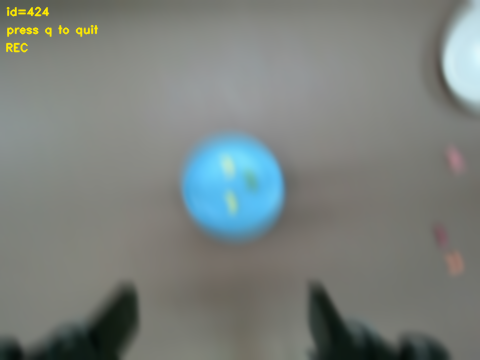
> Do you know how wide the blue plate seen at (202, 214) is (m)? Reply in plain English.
In reality, the blue plate seen at (202, 214) is 0.198 m wide.
